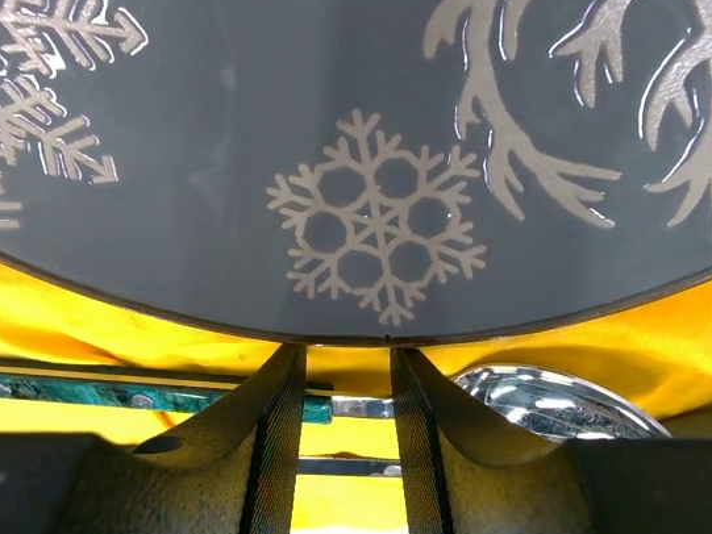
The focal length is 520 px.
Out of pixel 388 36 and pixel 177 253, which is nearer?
pixel 388 36

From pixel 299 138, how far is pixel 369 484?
0.16m

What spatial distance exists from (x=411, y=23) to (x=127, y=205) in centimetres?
6.1

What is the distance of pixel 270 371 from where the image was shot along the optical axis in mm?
111

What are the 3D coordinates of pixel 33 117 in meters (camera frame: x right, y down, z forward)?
(-0.055, -0.025, 0.088)

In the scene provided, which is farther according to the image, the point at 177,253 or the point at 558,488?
the point at 177,253

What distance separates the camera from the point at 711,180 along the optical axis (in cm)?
8.7

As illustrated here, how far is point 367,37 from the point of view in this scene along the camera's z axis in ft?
0.26

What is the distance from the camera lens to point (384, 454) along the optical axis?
7.23 inches

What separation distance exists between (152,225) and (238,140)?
25mm

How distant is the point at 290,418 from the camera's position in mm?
109

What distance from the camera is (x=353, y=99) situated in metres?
0.09

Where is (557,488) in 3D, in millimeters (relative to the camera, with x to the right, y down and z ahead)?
(15, 16, 37)

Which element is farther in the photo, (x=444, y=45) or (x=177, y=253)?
(x=177, y=253)

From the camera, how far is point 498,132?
8.8cm

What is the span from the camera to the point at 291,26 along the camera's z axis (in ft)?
0.26

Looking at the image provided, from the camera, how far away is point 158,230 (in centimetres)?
10.1

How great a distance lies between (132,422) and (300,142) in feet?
0.43

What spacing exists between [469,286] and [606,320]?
0.04m

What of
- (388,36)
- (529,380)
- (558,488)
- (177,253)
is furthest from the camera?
(529,380)

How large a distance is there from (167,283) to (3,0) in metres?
0.05

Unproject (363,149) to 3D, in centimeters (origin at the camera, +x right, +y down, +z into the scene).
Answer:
(0.1, -2.1, 9.2)

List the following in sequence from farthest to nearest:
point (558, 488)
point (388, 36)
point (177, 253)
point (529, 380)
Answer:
point (529, 380), point (177, 253), point (388, 36), point (558, 488)
